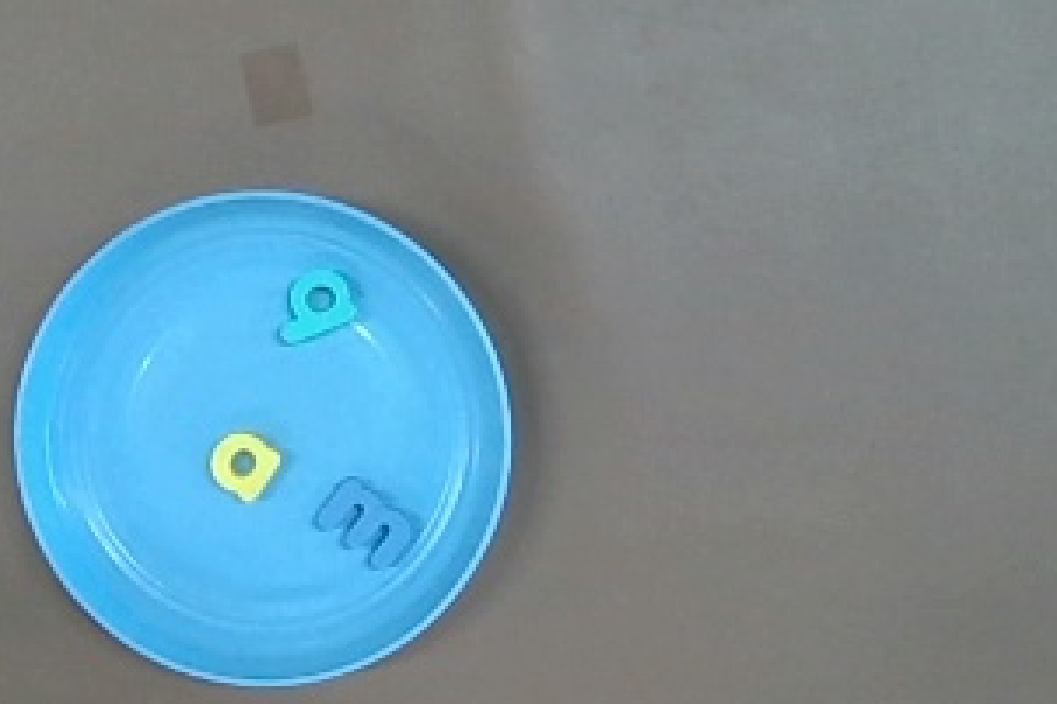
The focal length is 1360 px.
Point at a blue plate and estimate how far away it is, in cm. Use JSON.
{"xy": [260, 401], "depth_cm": 55.4}
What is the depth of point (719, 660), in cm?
56.6
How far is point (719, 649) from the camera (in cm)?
56.5
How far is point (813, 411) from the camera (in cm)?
55.6
